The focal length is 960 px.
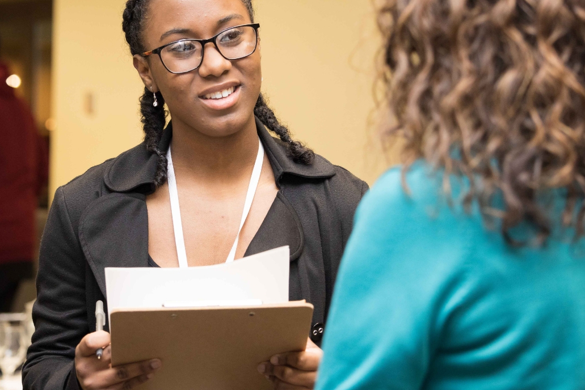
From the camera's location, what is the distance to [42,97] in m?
6.70

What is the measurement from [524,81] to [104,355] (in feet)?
2.51

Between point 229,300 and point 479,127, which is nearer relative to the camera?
point 479,127

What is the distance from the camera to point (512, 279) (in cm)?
85

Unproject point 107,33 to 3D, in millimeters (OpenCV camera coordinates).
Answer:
(-1109, -968, 5728)

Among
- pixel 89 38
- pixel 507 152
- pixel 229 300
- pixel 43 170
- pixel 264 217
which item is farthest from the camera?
pixel 89 38

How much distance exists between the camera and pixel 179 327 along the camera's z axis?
1230 millimetres

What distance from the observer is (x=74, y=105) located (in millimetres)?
5931

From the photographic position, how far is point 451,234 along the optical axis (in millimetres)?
853

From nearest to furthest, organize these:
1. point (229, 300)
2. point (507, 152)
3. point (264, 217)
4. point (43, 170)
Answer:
point (507, 152), point (229, 300), point (264, 217), point (43, 170)

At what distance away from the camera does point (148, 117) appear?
5.52ft

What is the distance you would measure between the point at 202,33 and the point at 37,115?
5.47 m

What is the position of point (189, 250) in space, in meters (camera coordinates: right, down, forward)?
(-0.17, 0.09, 1.55)

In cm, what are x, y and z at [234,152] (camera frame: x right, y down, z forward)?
(-10, -7, 161)

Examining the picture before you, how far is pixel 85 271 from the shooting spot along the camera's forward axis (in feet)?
5.02

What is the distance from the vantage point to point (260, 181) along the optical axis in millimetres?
1629

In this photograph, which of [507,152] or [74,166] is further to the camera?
[74,166]

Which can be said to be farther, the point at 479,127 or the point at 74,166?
the point at 74,166

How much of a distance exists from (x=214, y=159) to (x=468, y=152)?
81 cm

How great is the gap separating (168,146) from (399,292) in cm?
87

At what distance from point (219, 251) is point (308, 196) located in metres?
0.17

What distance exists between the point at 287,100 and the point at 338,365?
3971 mm

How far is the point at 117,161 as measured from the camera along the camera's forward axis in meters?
1.61
